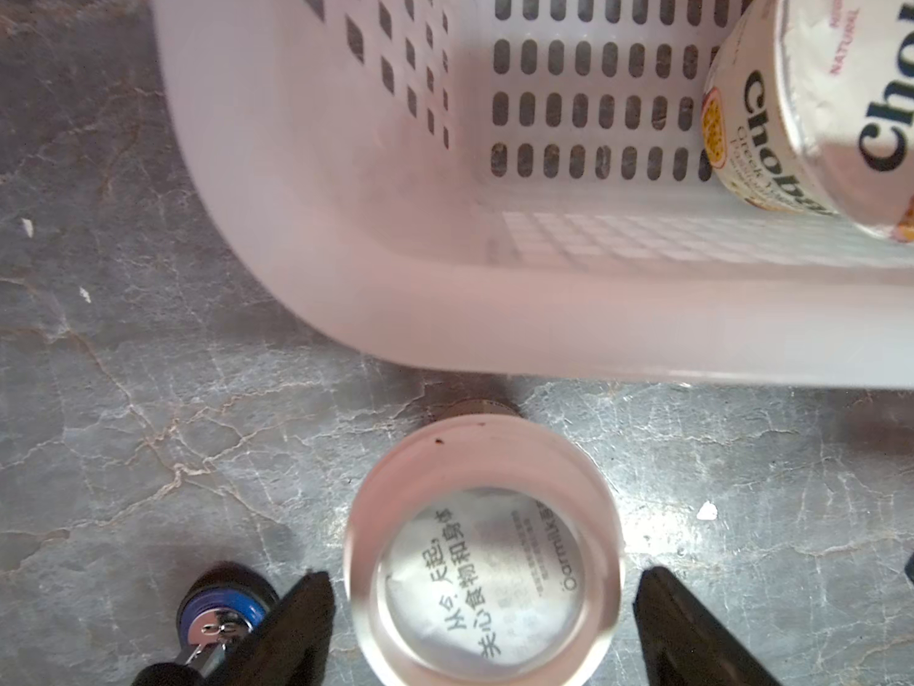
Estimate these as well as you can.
move to the Chobani cup @ (893, 104) in tool frame (centimetres; count right and up and forward as positive):
(9.8, 9.3, 5.2)
the pale perforated plastic basket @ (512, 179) up/down offset (gripper frame) (centimetres; positive means up):
7.3
measured fingertip distance to the small round white-lidded yogurt cup @ (484, 553) (centimetres):
0.7
the pale perforated plastic basket ahead of fingertips along the gripper's pointing direction (centimetres):
10.1
fingertip-to-pale perforated plastic basket lateral offset (centimetres; positive means right):
1.0
